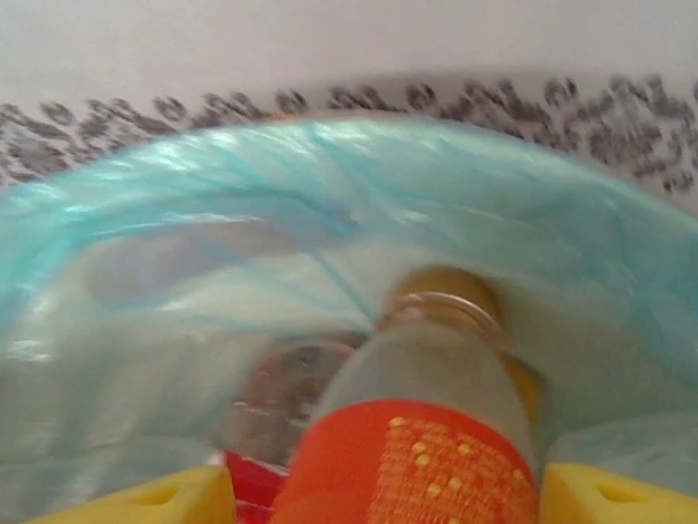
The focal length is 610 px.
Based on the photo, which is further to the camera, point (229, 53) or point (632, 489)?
point (229, 53)

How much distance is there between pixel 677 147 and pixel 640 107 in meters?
0.03

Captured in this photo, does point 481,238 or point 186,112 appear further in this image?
point 186,112

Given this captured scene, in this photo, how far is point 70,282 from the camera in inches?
7.01

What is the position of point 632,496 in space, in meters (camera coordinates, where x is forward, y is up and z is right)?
(0.076, -0.031, 0.037)

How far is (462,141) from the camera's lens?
152 mm

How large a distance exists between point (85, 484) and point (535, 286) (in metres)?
0.13

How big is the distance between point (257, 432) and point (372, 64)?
0.502 ft

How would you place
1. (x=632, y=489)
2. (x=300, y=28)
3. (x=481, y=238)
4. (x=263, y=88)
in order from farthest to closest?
(x=263, y=88) → (x=300, y=28) → (x=481, y=238) → (x=632, y=489)

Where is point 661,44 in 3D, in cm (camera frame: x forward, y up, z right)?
(22.5, 8.4, 12.0)

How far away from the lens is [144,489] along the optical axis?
8.3 centimetres

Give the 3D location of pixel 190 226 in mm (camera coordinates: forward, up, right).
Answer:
(180, 10, -46)

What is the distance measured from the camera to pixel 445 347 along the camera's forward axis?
0.514 ft

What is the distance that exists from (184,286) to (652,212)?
5.38 inches

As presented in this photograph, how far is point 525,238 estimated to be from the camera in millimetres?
159

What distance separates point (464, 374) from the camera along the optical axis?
5.71 inches

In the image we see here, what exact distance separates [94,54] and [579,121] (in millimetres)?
215

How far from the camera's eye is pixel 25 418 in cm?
17.5

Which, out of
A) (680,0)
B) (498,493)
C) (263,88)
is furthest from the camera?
(263,88)

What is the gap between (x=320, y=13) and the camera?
0.781 ft

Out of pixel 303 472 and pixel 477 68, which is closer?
pixel 303 472

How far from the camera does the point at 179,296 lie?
19.7cm

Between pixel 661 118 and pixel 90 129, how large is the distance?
0.27 m
